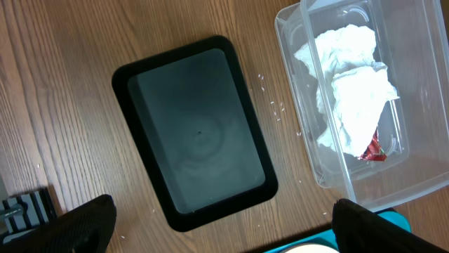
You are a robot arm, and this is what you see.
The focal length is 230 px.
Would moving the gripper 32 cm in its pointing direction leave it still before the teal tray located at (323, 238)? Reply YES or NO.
NO
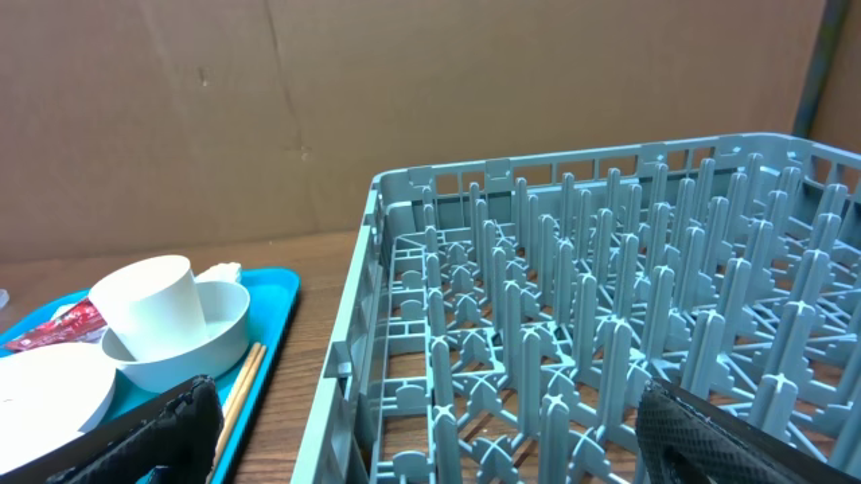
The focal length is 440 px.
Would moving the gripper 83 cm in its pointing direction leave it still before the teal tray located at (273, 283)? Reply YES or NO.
NO
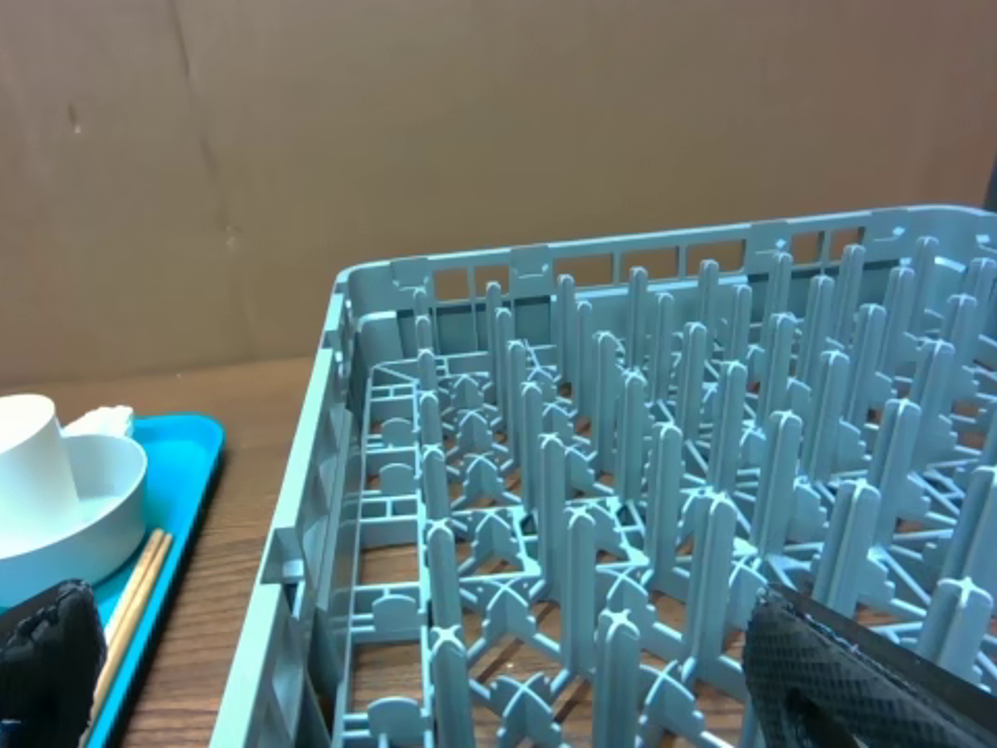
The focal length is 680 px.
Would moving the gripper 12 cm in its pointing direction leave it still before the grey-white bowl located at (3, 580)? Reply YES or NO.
YES
